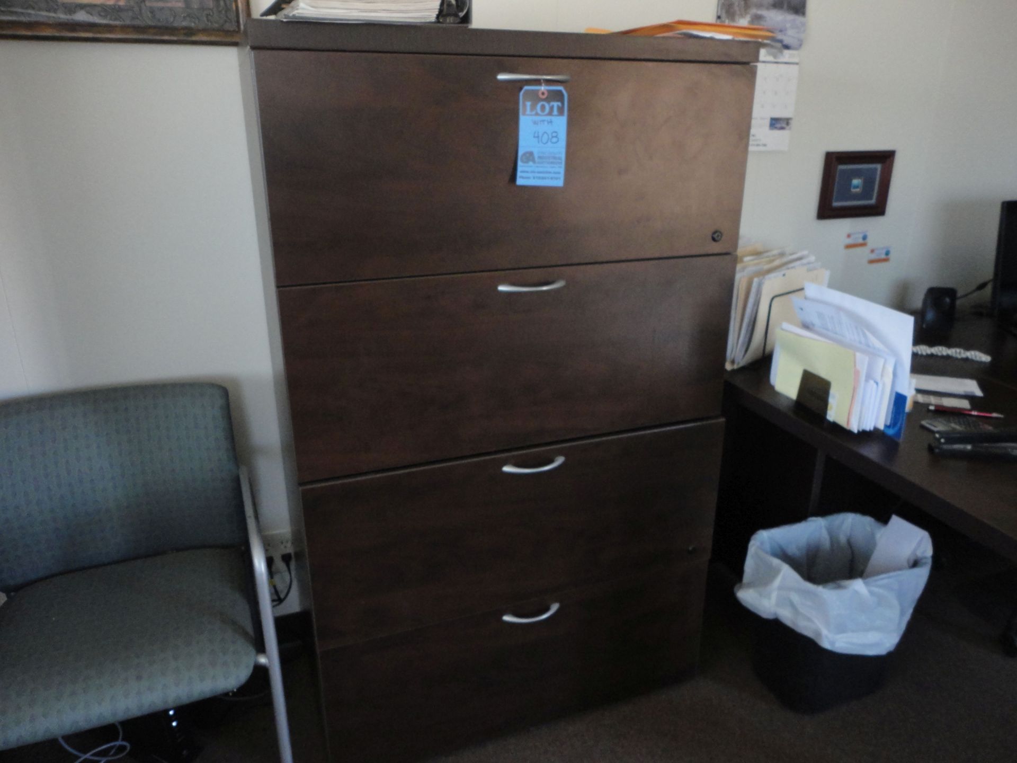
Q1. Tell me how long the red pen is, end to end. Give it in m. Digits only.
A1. 0.14

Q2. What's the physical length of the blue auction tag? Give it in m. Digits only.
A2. 0.15

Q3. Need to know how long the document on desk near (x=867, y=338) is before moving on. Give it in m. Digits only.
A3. 0.27

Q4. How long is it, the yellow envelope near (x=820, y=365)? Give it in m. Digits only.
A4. 0.21

